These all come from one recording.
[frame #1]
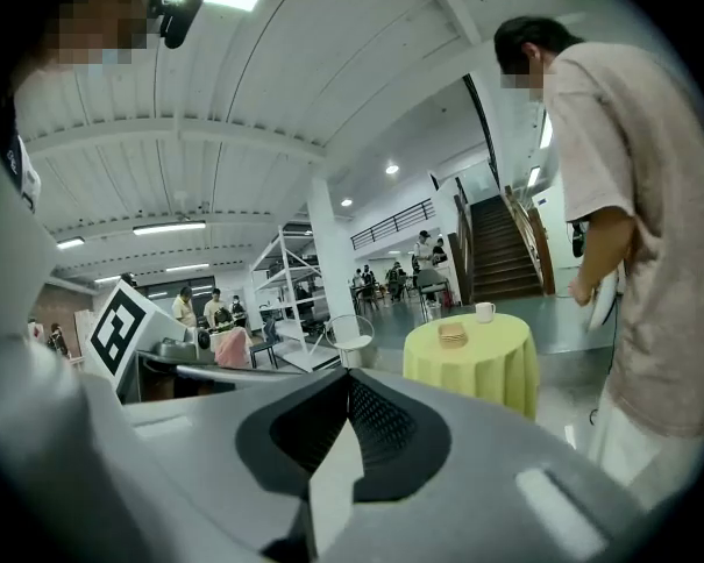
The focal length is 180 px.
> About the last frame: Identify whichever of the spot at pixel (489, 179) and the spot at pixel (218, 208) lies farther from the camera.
The spot at pixel (489, 179).
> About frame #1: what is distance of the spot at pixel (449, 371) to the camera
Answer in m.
Roughly 0.55 metres.
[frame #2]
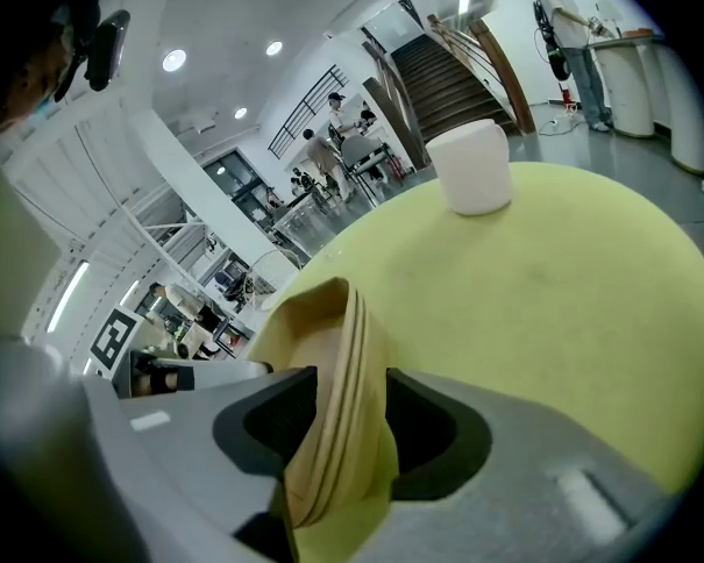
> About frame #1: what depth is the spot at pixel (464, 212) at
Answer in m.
Roughly 4.41 metres.
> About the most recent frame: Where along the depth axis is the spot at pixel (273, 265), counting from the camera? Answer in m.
Roughly 1.55 metres.
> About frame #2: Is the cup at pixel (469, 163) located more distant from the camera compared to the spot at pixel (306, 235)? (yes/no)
No.
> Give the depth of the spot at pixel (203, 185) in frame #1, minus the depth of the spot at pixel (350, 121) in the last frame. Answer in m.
-0.32 metres.
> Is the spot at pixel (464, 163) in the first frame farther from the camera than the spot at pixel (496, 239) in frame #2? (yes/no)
Yes.
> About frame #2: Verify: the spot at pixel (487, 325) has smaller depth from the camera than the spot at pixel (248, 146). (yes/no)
Yes.
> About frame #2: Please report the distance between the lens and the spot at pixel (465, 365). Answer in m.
Roughly 0.10 metres.
